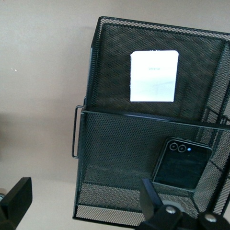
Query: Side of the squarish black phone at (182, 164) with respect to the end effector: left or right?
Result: Right.
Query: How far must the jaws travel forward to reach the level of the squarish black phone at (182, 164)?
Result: Around 12.2 centimetres.
